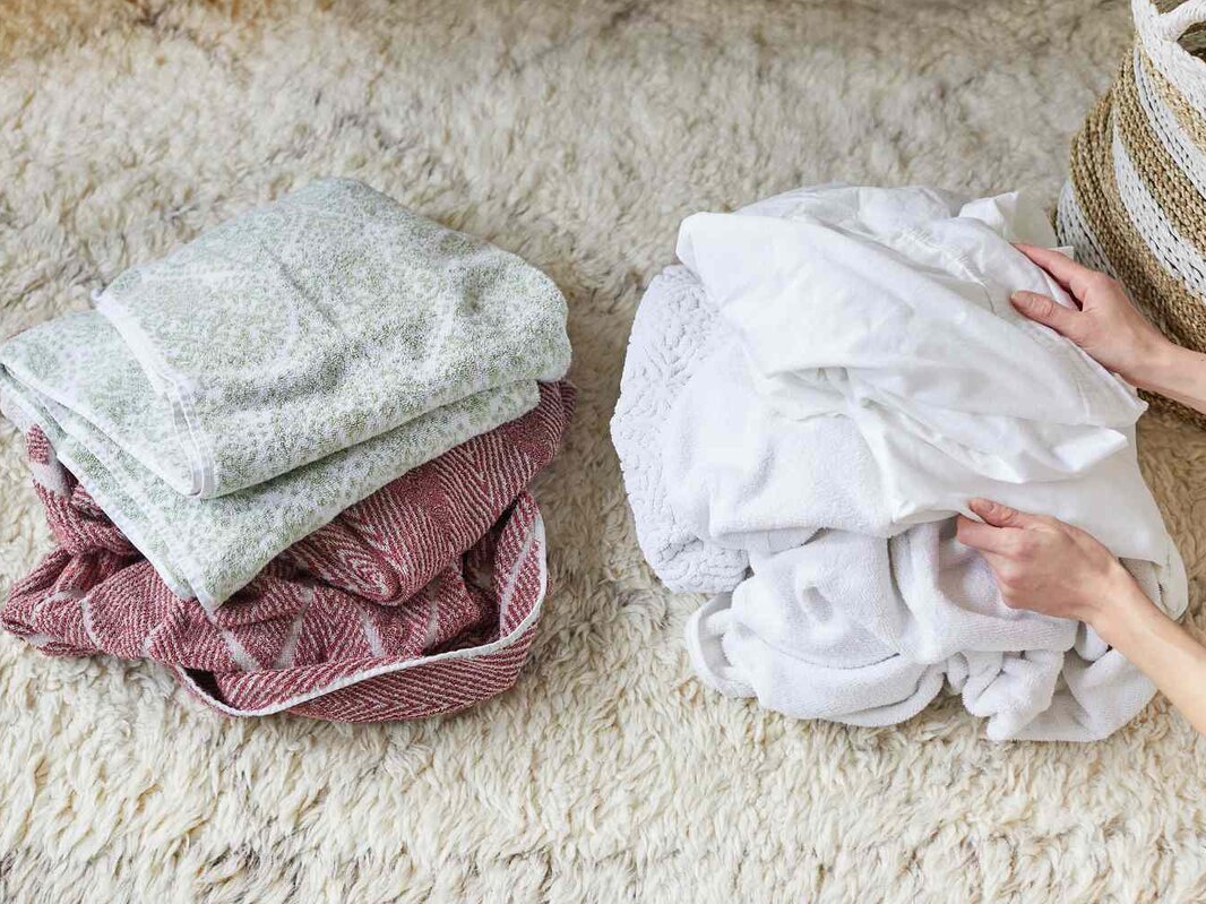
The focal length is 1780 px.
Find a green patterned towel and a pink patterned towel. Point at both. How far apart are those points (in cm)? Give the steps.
Green patterned towel: at (280, 375), depth: about 124.4 cm
Pink patterned towel: at (329, 591), depth: about 127.7 cm
Difference across the image: about 15.7 cm
Depth difference = 127.7 - 124.4 = 3.3 cm
Straight-line distance = sqrt(difference across the image^2 + depth difference^2) = sqrt(15.7^2 + 3.3^2) = 16.0 cm
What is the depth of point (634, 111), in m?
1.53
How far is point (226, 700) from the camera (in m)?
1.25
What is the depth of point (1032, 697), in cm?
121.5
